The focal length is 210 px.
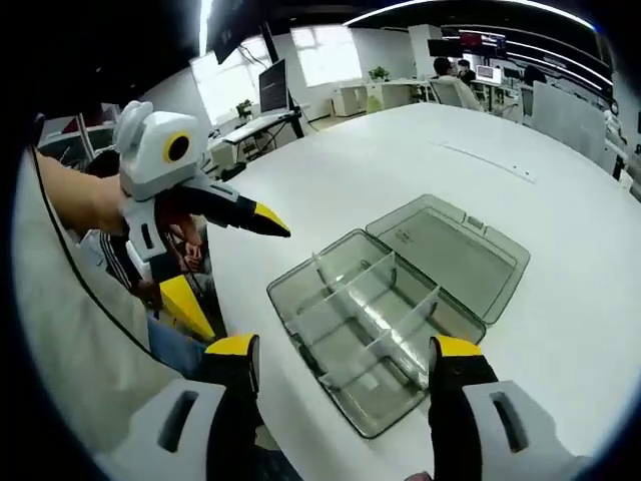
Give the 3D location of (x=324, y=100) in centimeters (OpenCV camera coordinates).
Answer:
(-27.6, -321.3, 395.9)

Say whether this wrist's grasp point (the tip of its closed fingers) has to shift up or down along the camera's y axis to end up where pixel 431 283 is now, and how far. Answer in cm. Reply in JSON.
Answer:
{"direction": "up", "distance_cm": 2.3}

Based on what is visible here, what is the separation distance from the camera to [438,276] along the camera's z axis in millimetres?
196

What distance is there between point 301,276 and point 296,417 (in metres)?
0.141

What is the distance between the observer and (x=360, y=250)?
0.235 m

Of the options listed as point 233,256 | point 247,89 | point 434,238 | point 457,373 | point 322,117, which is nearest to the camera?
point 457,373

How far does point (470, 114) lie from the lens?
0.683 m

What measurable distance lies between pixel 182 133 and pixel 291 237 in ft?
0.711

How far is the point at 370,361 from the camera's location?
0.496 ft

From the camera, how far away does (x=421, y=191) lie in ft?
1.063

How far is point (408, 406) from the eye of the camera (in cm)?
12.9

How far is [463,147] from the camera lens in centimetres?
42.5

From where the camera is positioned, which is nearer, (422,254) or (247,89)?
(422,254)

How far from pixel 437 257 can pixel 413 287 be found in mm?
51

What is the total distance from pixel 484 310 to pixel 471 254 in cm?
7.3

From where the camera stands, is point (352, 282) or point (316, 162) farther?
point (316, 162)

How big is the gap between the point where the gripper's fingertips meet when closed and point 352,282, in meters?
0.050

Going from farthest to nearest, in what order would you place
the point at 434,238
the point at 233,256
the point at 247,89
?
the point at 247,89 > the point at 233,256 > the point at 434,238

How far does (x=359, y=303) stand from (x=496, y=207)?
26.2 cm

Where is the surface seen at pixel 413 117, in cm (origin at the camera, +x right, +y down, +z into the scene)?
(30.3, -49.8, 68.9)

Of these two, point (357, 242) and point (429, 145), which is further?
point (429, 145)

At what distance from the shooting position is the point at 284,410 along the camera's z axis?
14.5 centimetres

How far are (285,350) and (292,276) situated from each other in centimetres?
7.7

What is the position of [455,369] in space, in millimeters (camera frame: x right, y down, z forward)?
(51, 54, 68)

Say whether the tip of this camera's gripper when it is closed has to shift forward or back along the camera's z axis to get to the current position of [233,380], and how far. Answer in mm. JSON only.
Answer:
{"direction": "back", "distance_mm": 64}

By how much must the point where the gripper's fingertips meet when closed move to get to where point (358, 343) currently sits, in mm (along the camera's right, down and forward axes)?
(9, 37, 55)

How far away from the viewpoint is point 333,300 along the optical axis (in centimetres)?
16.8
